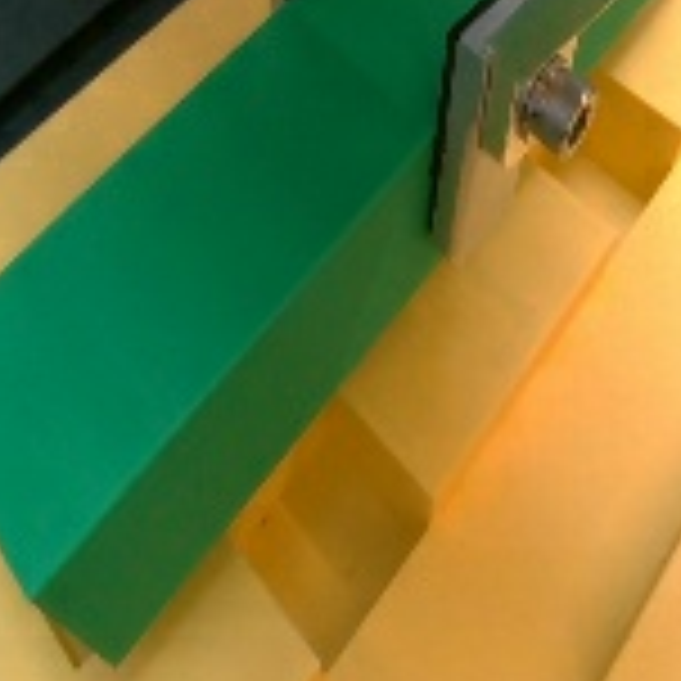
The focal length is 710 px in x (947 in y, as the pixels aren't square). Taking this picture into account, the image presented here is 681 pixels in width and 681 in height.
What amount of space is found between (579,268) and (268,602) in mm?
92

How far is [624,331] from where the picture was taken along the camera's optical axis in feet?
0.559

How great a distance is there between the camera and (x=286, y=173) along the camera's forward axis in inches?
4.52

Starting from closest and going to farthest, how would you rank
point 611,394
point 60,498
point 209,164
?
point 60,498 < point 209,164 < point 611,394

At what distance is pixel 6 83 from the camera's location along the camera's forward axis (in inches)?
10.40

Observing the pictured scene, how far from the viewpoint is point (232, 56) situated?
0.125 metres

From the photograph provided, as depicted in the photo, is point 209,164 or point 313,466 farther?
point 313,466

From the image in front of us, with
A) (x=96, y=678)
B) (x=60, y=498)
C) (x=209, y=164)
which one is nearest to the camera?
(x=60, y=498)

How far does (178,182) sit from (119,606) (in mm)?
50

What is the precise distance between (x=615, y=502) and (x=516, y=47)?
0.283ft

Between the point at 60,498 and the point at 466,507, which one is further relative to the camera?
the point at 466,507

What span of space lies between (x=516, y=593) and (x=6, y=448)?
3.99 inches

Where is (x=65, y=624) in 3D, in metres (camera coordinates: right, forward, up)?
(-0.038, 0.100, -0.030)

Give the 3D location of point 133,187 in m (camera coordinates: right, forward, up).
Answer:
(-0.033, 0.113, 0.019)

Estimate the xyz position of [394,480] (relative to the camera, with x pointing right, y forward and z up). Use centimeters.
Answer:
(1.2, 16.0, -2.3)

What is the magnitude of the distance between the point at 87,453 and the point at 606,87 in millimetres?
158

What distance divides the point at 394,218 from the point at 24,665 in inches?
3.80

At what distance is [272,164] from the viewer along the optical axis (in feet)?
0.378

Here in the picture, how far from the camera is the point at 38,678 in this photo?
0.455ft

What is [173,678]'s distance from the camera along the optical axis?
5.42 inches

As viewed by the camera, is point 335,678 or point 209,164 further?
point 335,678

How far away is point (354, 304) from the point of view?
0.409 ft

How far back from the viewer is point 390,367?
0.160m
